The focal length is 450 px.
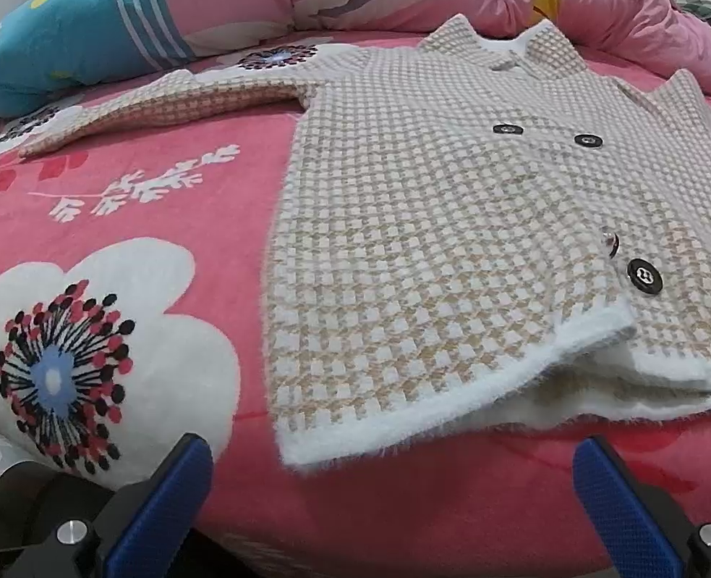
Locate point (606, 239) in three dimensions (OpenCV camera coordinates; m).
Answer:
(0.147, -0.031, 0.232)

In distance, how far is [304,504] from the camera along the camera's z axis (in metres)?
0.21

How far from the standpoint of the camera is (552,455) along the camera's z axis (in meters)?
0.19

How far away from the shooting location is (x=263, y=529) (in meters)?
0.22

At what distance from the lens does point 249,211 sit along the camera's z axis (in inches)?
12.51

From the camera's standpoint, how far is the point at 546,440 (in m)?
0.19

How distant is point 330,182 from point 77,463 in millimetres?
264

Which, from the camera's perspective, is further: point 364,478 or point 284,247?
point 284,247

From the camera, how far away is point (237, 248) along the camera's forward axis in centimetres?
28.9

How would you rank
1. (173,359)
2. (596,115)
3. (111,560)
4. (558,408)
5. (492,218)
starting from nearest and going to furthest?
(111,560), (558,408), (173,359), (492,218), (596,115)

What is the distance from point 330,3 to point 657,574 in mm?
842

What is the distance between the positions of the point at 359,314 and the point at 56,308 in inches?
8.33

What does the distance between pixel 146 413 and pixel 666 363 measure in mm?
284

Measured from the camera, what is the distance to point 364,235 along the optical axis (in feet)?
0.89

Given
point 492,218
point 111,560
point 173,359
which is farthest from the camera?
point 492,218

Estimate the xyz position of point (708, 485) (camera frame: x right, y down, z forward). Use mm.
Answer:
(195, 107, 171)

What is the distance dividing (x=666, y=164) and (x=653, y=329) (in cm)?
21.5

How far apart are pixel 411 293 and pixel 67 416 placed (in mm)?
225

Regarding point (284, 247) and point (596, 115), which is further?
point (596, 115)

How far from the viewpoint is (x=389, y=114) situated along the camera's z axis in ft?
1.24

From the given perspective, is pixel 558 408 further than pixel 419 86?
No

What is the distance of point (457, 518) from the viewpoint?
197 mm

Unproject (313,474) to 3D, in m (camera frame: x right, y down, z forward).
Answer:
(-0.022, 0.091, 0.206)
